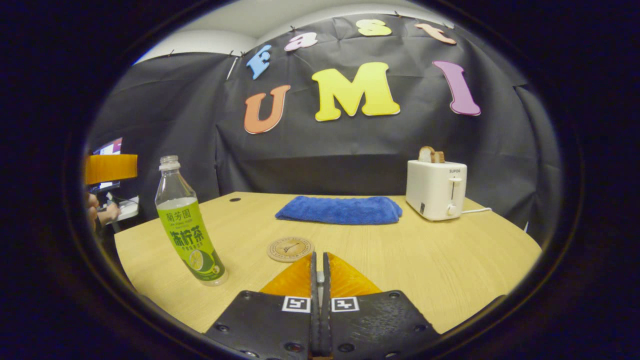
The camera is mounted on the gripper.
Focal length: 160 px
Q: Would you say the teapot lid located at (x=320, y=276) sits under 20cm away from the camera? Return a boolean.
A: true
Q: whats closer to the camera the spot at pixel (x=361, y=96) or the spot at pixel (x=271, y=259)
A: the spot at pixel (x=271, y=259)
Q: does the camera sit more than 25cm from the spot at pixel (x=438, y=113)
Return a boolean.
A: true
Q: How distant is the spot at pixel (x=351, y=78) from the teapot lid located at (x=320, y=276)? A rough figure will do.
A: 75cm
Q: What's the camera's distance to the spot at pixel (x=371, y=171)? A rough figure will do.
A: 59cm
